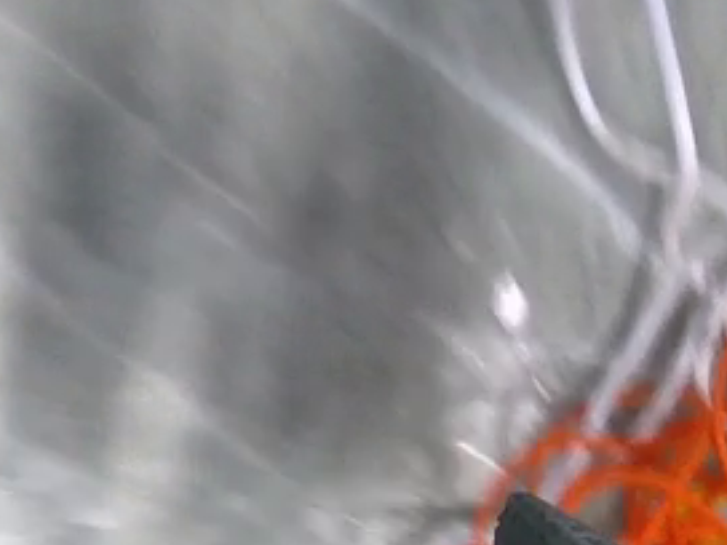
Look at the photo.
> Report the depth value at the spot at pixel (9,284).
That's 0.189 m.
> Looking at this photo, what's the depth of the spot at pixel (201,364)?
It's 0.195 m away.
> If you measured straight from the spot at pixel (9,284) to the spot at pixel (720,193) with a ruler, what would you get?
About 0.131 m.
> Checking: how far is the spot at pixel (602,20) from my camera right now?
The spot at pixel (602,20) sits about 0.195 m away.
